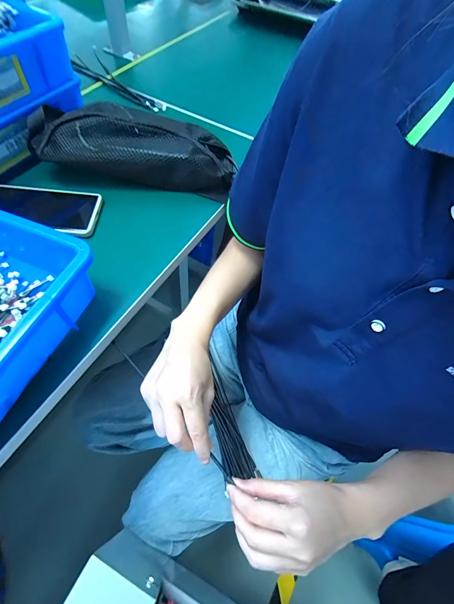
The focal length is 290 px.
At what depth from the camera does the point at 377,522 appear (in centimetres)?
26.0

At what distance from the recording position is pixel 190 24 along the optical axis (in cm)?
93.7

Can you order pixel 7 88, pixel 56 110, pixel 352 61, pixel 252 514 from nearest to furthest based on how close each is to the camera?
pixel 352 61 < pixel 252 514 < pixel 7 88 < pixel 56 110

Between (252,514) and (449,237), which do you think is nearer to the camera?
(449,237)

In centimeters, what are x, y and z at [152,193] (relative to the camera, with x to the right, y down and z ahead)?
(-11.7, -16.5, 44.5)

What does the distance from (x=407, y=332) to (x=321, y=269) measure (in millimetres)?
82

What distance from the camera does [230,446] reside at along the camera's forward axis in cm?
45.4

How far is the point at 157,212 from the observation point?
46.4 centimetres

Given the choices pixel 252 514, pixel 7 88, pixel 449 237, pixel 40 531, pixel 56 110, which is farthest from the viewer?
pixel 40 531

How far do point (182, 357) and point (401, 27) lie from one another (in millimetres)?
288

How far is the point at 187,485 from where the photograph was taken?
1.457 feet

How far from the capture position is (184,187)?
43.8 centimetres

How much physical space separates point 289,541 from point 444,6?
37.3 cm

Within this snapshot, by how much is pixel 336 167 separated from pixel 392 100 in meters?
0.048

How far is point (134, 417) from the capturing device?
45.2 cm

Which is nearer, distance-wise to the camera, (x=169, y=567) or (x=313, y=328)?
(x=313, y=328)

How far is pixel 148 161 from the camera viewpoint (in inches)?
15.93

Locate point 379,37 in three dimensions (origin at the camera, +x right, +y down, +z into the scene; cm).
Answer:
(9.5, -16.6, 19.6)

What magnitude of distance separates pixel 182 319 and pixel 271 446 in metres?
0.279

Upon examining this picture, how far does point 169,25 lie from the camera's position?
887mm

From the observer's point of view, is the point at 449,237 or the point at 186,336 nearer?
the point at 449,237

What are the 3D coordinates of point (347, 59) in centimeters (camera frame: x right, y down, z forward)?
(8.0, -16.3, 20.7)
